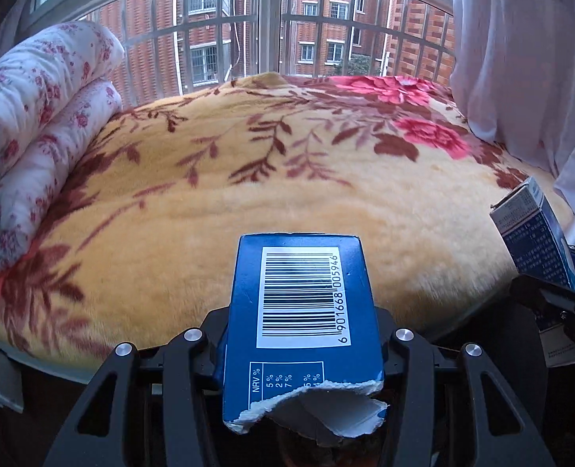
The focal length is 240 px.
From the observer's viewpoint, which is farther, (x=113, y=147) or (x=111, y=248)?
(x=113, y=147)

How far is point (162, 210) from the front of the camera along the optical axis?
0.751ft

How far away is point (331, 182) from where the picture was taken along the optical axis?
27.3 cm

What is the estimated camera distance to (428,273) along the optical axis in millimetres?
181

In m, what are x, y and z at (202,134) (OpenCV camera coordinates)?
(-0.144, -0.164, 0.366)

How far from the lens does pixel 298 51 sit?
0.658 meters

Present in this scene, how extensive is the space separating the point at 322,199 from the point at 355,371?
0.199m

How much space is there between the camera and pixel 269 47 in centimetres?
54.2

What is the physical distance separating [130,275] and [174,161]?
0.207 m

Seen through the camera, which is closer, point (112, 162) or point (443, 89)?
point (112, 162)

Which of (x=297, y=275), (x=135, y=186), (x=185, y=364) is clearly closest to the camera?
(x=185, y=364)

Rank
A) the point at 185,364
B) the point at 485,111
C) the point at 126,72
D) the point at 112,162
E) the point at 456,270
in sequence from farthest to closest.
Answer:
1. the point at 126,72
2. the point at 485,111
3. the point at 112,162
4. the point at 456,270
5. the point at 185,364

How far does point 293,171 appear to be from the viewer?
0.314m

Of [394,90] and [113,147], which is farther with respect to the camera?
[394,90]

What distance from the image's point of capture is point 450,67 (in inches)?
27.93

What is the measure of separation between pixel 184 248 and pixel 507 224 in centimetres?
22.7

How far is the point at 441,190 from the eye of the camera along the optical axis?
0.273 metres

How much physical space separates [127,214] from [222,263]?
0.136 m

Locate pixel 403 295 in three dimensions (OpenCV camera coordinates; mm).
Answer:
(92, 50, 174)

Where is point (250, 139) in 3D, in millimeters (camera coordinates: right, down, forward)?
(-59, -145, 357)

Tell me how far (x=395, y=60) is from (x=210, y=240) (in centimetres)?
97.1

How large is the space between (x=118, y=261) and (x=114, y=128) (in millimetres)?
413

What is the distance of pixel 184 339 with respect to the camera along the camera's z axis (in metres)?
0.074
